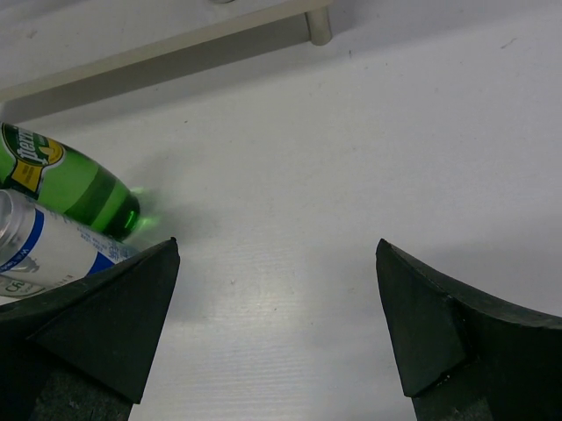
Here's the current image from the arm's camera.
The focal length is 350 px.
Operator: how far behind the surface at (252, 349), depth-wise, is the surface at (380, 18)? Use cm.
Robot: About 11.3 cm
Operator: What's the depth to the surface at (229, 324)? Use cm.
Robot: About 28.1 cm
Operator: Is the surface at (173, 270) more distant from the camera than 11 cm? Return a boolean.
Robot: True
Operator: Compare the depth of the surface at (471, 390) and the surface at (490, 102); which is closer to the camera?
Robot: The surface at (471, 390)
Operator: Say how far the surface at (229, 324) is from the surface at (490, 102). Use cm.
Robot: About 29.9 cm
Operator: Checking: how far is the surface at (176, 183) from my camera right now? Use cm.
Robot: About 35.6 cm
